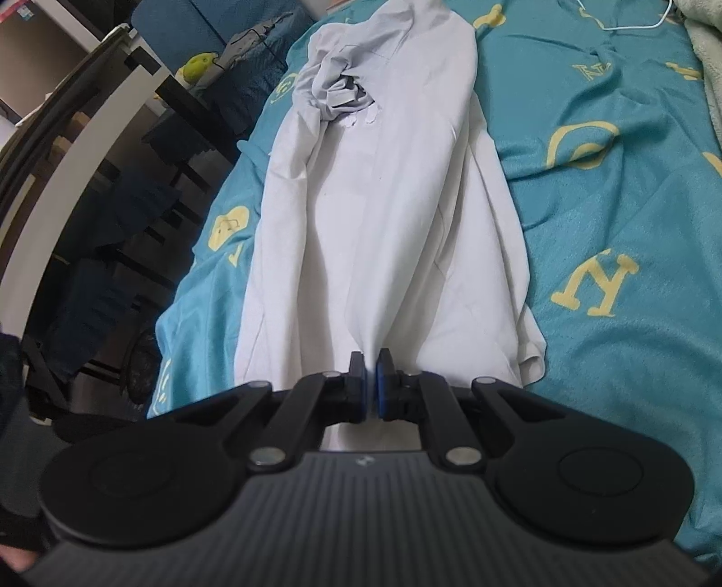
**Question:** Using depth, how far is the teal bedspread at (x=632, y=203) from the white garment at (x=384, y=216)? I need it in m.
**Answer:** The distance is about 0.178 m.

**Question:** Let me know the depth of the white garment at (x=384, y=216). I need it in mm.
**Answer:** Depth: 169 mm.

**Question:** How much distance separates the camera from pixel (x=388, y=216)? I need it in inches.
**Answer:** Estimated at 6.6 in.

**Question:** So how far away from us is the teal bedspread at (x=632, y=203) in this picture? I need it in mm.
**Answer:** The teal bedspread at (x=632, y=203) sits about 176 mm away.

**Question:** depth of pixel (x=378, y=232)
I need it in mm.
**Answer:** 166 mm, roughly.

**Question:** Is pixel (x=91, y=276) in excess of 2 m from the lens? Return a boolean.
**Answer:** false

